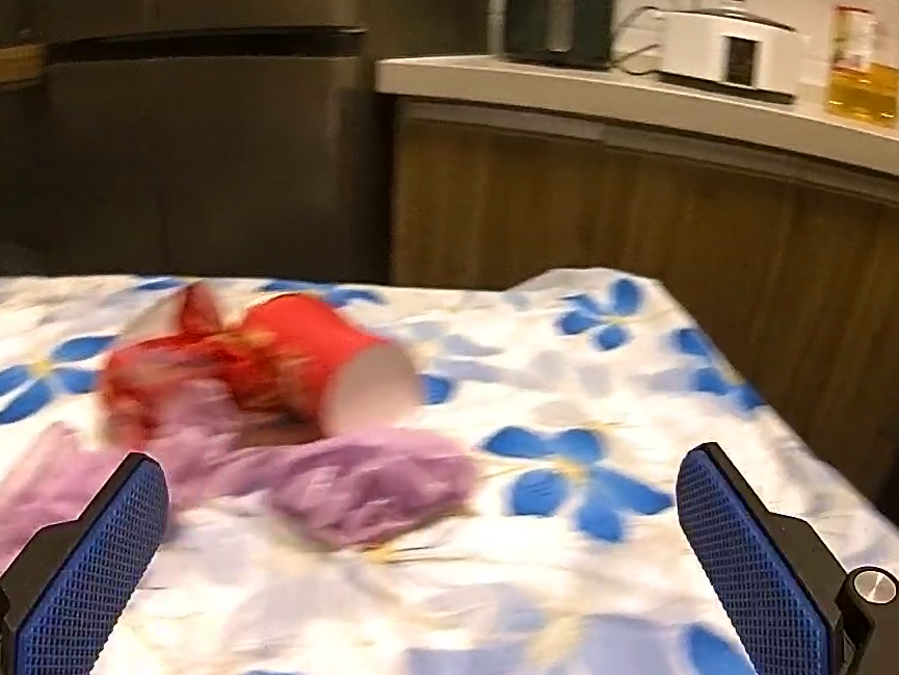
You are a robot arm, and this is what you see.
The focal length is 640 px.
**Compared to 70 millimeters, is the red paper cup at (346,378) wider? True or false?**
False.

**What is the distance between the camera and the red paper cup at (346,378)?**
~270 millimeters.

